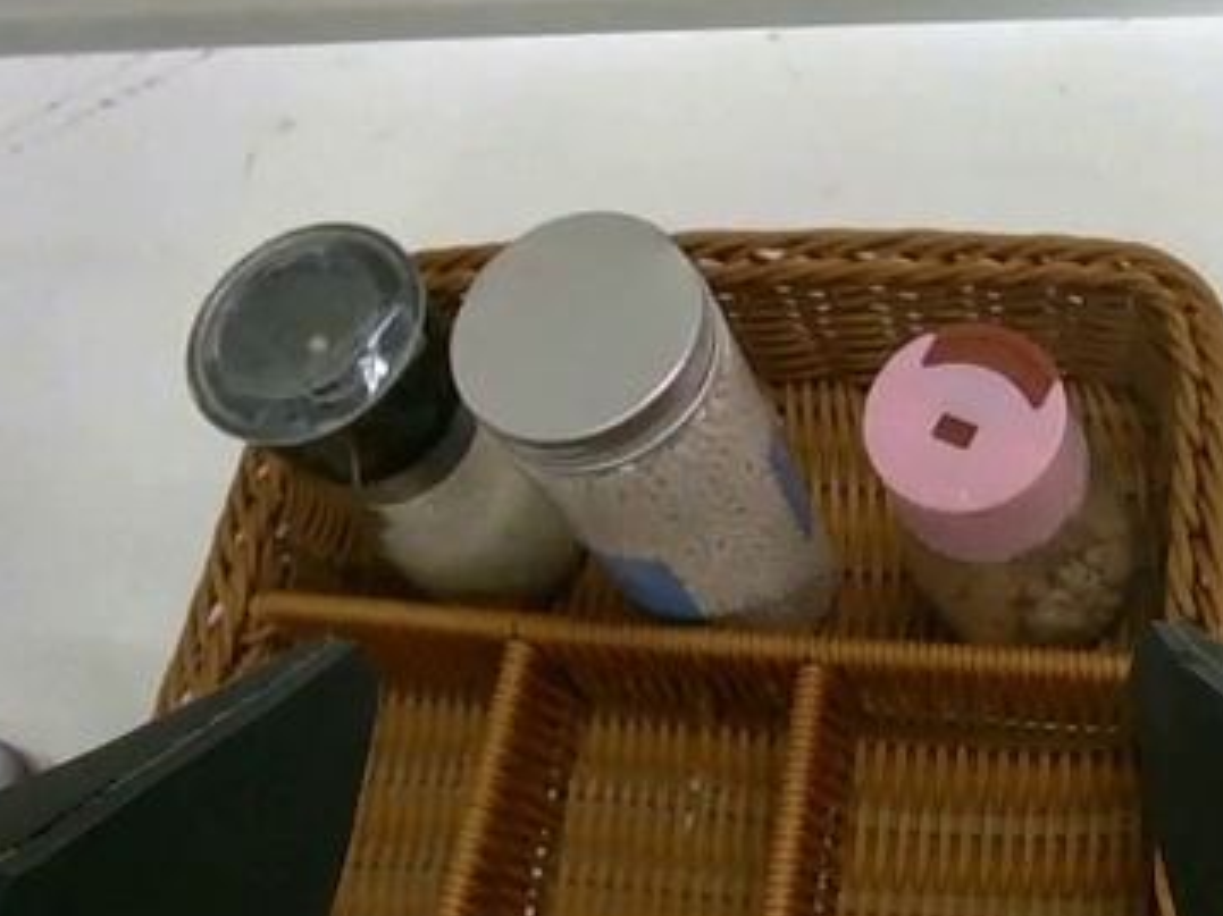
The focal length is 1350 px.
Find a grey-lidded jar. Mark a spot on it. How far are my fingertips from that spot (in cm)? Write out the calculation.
Where the fingertips would meet: pixel (747, 665), depth: about 14.9 cm
Grey-lidded jar: pixel (601, 362), depth: about 27.9 cm
Forward = object depth - fingertip depth = 27.9 - 14.9 = 13.0 cm
Right of the fingertips: about -3.5 cm
Down from the fingertips: about -4.6 cm
Straight-line distance = sqrt(forward^2 + right^2 + down^2) = sqrt(13.0^2 + (-3.5)^2 + (-4.6)^2) = 14.2 cm
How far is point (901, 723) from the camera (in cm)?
38.2
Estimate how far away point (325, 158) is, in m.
0.551
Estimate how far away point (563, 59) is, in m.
0.545
